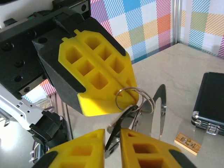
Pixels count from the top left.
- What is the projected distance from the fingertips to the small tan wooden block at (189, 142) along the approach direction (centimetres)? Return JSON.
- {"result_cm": 19.4}
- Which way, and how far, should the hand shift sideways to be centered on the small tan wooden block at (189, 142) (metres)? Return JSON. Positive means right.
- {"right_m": 0.211}
